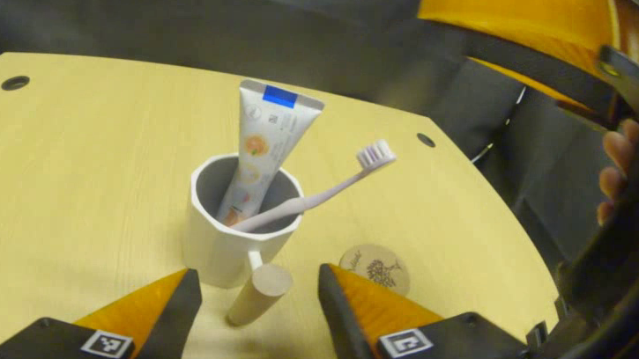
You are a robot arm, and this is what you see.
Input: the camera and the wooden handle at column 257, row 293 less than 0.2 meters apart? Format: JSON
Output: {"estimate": true}
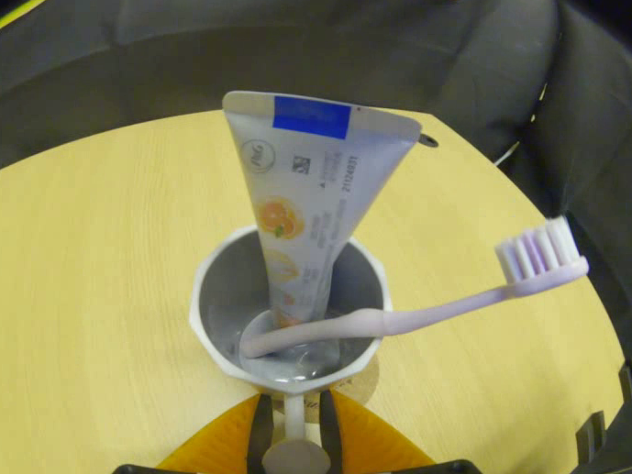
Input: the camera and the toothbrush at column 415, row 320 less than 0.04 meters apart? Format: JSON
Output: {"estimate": false}
